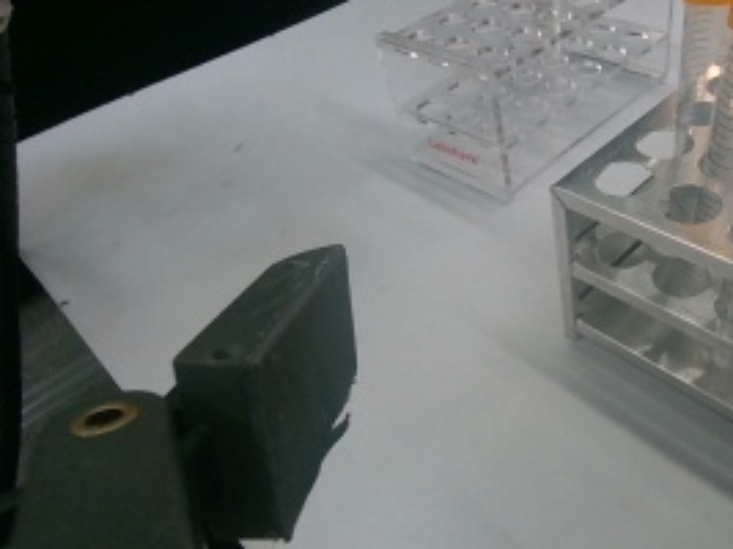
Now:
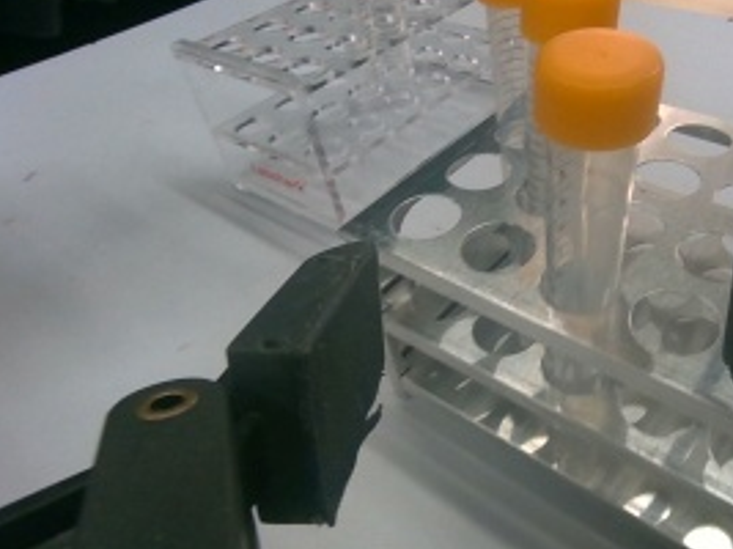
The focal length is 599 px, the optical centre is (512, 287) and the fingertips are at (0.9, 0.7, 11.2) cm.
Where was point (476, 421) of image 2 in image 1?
[638, 353]
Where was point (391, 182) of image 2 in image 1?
[548, 159]
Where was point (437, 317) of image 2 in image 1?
[612, 263]
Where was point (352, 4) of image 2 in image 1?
out of view
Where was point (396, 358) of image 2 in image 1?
[574, 300]
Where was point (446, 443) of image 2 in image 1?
[611, 376]
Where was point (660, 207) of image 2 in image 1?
out of view
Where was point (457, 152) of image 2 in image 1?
[641, 128]
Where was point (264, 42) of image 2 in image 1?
[450, 33]
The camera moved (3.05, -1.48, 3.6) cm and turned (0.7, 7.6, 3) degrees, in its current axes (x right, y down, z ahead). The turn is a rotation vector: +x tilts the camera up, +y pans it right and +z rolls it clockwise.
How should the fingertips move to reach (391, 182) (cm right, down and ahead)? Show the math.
In image 1: (548, 159)
Lens distortion: small
Without the rotation = (548, 159) rotated by (-0.7, -7.6, -3) degrees = (462, 167)
Disparity in x = 462 - 391 = 71 px
Pixels from centre = 462 - 512 = -50 px
Depth = (focal length * move right - pixels from centre * move ahead) / disparity = (599 * 3.05 - (-50) * 3.6) / 71 = (1826.95 - (-180)) / 71 = 2006.95 / 71 = 28.3 cm
Right of the camera = (x - centre x) * depth / focal length = (391 - 512) * 28.3 / 599 = -5.7 cm
Down from the camera = (y - centre y) * depth / focal length = (182 - 287) * 28.3 / 599 = -5.0 cm
From the fingertips = (right, down, depth) - fingertips = (-5.7, -5.0, 28.3) - (0.9, 0.7, 11.2) = (-6.6, -5.7, 17.1) cm
Between the fingers? no
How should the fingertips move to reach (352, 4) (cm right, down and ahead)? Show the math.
In image 1: out of view, so can't triangulate
Depth: about 28.5 cm
Right of the camera: about -7.7 cm
Down from the camera: about -13.6 cm
From the fingertips = (right, down, depth) - fingertips = (-7.7, -13.6, 28.5) - (0.9, 0.7, 11.2) = (-8.6, -14.3, 17.3) cm
Between the fingers? no
